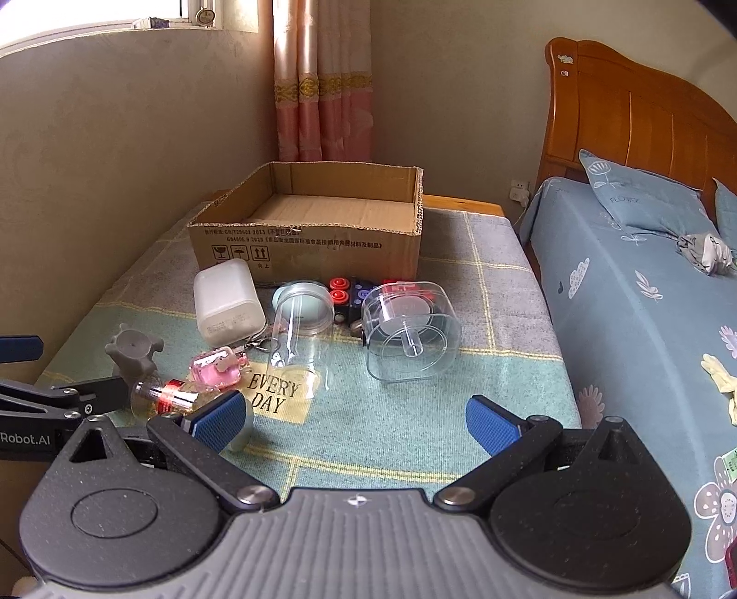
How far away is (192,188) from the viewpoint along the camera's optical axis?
1.853 feet

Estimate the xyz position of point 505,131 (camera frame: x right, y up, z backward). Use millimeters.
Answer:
(624, 784, -1206)

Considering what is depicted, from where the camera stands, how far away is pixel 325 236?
0.326 meters

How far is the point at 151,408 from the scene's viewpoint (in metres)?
0.211

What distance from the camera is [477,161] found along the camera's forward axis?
1.326m

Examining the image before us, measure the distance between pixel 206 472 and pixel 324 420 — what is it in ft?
0.646

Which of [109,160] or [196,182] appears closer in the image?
[109,160]

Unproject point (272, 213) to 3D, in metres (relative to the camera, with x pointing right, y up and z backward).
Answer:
(-0.129, 0.155, -0.490)

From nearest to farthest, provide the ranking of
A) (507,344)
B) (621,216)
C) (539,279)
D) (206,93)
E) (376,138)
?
(507,344) → (206,93) → (621,216) → (539,279) → (376,138)

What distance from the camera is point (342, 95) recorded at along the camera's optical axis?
86.7 cm

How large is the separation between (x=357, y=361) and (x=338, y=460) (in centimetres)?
9.7

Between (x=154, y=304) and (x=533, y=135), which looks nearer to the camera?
(x=154, y=304)

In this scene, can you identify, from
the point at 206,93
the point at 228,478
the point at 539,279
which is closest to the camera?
the point at 228,478

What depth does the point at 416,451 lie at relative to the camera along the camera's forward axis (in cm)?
23.2

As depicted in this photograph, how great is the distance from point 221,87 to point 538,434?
0.774 meters

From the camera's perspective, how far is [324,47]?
2.179 ft

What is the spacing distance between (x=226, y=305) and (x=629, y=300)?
732mm

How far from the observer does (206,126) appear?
0.556m

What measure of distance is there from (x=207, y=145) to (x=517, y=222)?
1.354 m

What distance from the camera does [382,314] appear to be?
0.812 ft

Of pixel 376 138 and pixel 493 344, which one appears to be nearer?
pixel 493 344

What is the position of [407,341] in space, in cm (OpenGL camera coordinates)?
(3.7, -1.8, -25.5)

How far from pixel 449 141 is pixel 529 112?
1.272ft
